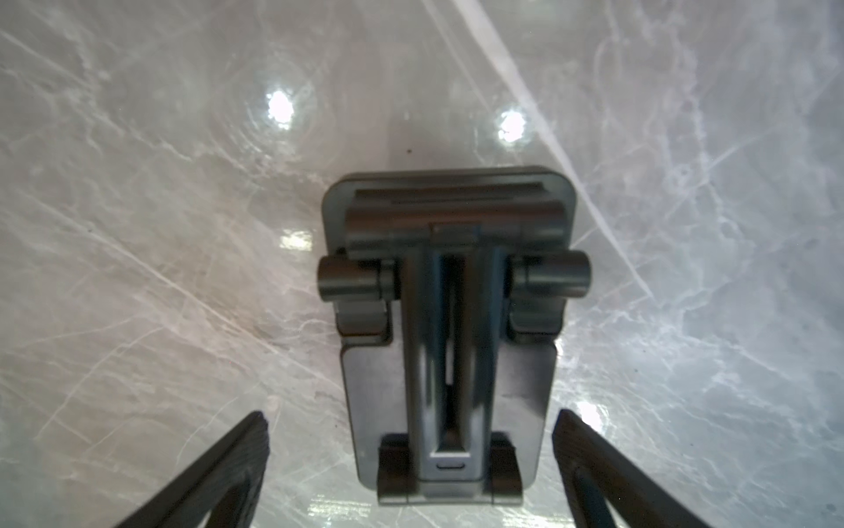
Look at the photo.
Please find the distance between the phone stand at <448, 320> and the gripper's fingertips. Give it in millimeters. 40 mm
